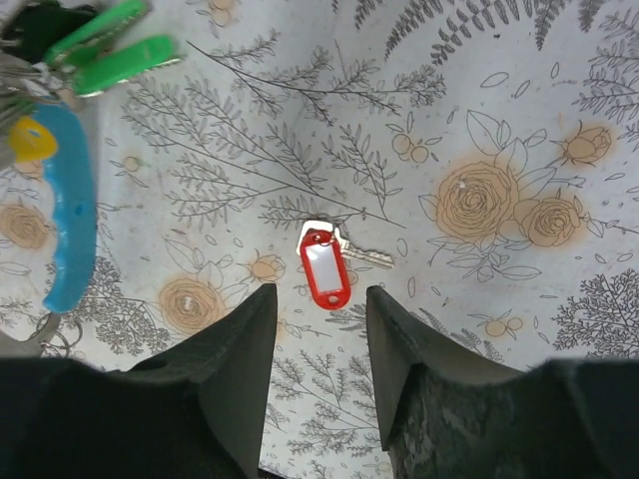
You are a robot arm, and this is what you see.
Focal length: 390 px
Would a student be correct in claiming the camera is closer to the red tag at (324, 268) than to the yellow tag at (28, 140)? no
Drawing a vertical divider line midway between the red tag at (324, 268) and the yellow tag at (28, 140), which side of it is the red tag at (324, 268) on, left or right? right
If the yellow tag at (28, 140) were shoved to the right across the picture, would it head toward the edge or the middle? the middle
